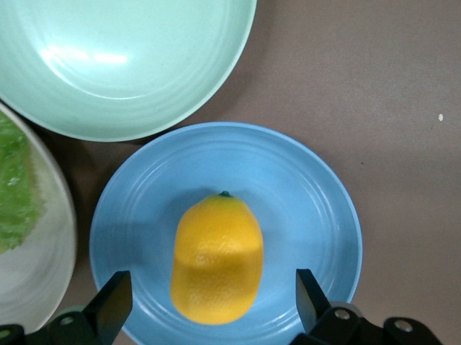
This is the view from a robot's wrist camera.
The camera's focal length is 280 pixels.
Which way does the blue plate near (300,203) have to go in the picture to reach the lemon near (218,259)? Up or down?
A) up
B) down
B)
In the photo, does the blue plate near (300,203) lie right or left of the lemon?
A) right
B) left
A)
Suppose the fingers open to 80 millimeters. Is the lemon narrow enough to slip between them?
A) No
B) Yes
B)
